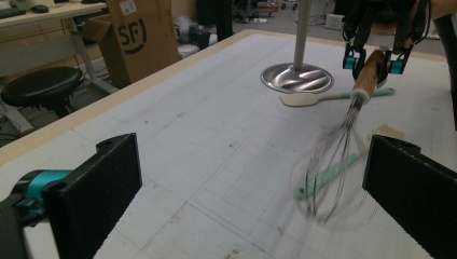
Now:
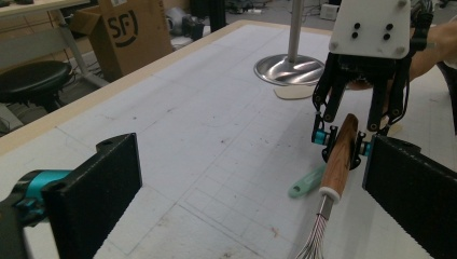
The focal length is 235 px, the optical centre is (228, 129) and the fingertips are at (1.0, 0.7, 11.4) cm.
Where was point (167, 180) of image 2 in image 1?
[178, 181]
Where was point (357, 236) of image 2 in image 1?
[359, 237]
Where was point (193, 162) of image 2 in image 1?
[202, 164]
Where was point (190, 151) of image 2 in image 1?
[199, 154]
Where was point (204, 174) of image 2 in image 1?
[213, 176]
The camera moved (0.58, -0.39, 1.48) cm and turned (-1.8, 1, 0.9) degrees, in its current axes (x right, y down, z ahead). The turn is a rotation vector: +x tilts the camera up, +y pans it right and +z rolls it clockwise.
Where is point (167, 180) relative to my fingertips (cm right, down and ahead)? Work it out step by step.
In image 1: (178, 181)
Lens distortion: small
With the camera's turn undone = (178, 181) rotated by (1.8, -1, -0.9) degrees = (175, 174)
Parallax in x = 175 - 167 = 8 px, too small to triangulate
Depth ≈ 27.1 cm
Right of the camera = (x - centre x) * depth / focal length = (167 - 228) * 27.1 / 235 = -7.0 cm
Down from the camera = (y - centre y) * depth / focal length = (180 - 129) * 27.1 / 235 = 5.9 cm
From the fingertips = (right, down, depth) - fingertips = (-7.0, 5.9, 27.1) - (1.0, 0.7, 11.4) = (-8.0, 5.2, 15.7) cm
Would closing now pinch that exact spot? no
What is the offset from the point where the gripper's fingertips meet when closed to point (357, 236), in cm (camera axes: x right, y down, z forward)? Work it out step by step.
In image 1: (359, 237)
Lens distortion: small
With the camera's turn undone = (359, 237) rotated by (1.8, -1, -0.9) degrees = (354, 225)
Parallax in y = 225 - 236 = -11 px
Pixels from centre = 225 - 129 = 96 px
Depth = (focal length * move down - pixels from centre * move ahead) / parallax = (235 * (-0.39) - 96 * 1.48) / (-11) = (-91.65 - 142.08) / (-11) = -233.73 / (-11) = 21.2 cm
Right of the camera ≈ 11.7 cm
Down from the camera ≈ 9.9 cm
From the fingertips = (right, down, depth) - fingertips = (11.7, 9.9, 21.2) - (1.0, 0.7, 11.4) = (10.7, 9.2, 9.8) cm
Would closing now pinch that exact spot? no
